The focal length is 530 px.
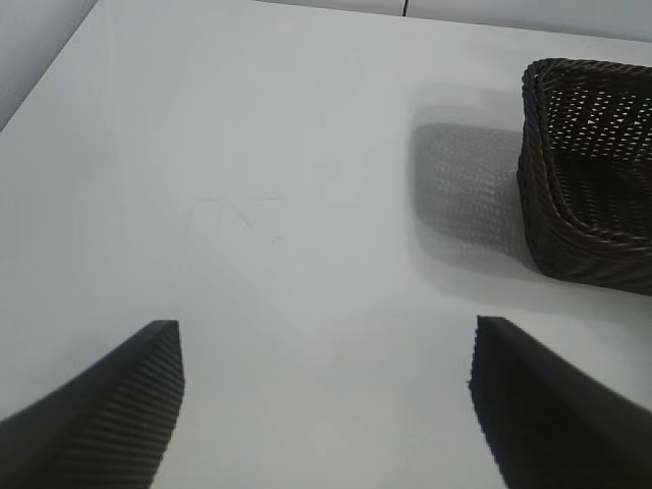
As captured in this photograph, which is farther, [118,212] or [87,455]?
[118,212]

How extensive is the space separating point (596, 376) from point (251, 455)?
0.248 metres

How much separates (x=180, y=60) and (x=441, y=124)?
28.9 cm

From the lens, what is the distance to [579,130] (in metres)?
0.486

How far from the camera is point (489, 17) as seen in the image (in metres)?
0.688

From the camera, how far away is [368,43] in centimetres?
62.6

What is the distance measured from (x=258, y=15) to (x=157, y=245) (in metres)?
0.356

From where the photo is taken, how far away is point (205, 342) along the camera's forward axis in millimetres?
370

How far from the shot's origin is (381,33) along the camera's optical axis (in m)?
0.642

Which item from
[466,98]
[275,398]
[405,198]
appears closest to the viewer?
[275,398]

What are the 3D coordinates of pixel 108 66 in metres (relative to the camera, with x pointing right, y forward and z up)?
(-0.236, 0.558, 0.174)

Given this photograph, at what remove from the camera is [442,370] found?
373mm

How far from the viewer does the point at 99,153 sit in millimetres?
478

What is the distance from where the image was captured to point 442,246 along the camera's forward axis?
0.443 meters

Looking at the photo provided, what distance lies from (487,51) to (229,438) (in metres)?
0.524

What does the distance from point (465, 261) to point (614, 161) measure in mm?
196

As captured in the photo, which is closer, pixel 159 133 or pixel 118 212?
pixel 118 212

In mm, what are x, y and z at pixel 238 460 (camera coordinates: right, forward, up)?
(-57, 324, -140)

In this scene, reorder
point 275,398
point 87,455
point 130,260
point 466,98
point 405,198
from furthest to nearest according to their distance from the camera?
point 466,98 → point 405,198 → point 130,260 → point 275,398 → point 87,455

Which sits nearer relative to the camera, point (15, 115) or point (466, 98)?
point (15, 115)

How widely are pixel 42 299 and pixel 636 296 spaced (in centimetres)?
45.4

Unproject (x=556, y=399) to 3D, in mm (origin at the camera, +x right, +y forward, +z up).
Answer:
(37, 87, -28)

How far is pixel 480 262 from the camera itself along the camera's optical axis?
43.5 cm
